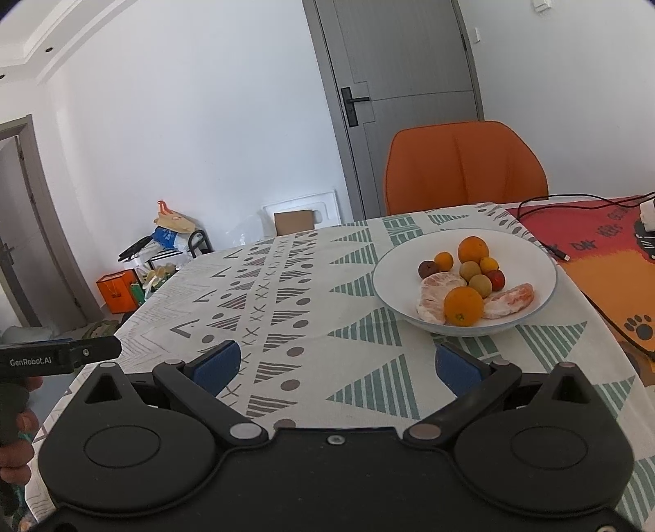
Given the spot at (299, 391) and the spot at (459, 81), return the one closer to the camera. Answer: The spot at (299, 391).
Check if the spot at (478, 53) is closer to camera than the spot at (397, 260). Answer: No.
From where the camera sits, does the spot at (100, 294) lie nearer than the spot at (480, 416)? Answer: No.
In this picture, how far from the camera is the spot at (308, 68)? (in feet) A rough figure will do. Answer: Around 5 ft.
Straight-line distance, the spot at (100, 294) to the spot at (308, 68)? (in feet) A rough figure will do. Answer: Around 8 ft.
